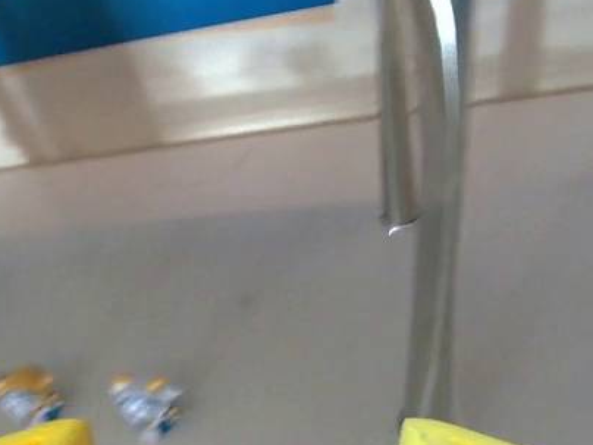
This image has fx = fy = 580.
point <69, 317> depth value	409 mm
point <347, 359> camera range	352 mm
additional distance point <369, 22> beyond point <483, 304>	114 mm
point <77, 172> distance from viewpoint	642 mm
